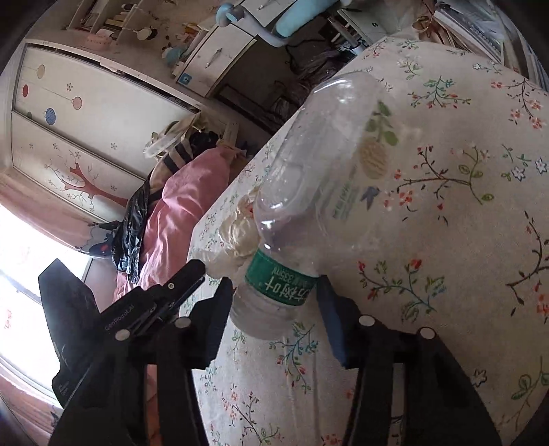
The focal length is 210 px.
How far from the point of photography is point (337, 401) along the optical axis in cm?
8.3

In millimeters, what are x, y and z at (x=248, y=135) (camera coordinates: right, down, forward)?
(-141, -523, 1063)

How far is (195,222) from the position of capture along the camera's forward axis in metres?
0.461

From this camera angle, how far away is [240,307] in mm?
115

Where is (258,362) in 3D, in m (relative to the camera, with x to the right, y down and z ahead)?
(-0.012, 0.103, 0.142)

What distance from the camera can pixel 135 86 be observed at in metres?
0.731

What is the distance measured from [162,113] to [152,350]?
120.8 centimetres

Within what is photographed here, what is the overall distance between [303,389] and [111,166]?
1542mm

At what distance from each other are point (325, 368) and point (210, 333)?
0.070 meters

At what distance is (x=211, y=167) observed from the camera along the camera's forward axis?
567 millimetres

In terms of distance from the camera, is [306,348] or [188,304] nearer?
[306,348]

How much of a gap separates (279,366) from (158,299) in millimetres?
101

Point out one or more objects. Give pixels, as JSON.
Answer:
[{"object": "clear plastic bottle", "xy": [319, 192]}, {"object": "floral tabletop", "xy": [463, 240]}]

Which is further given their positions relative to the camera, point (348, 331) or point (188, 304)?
point (188, 304)

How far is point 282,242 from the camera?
0.107 meters

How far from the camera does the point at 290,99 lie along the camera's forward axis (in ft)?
3.667

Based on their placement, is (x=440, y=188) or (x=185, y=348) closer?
(x=185, y=348)

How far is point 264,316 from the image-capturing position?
0.364 ft
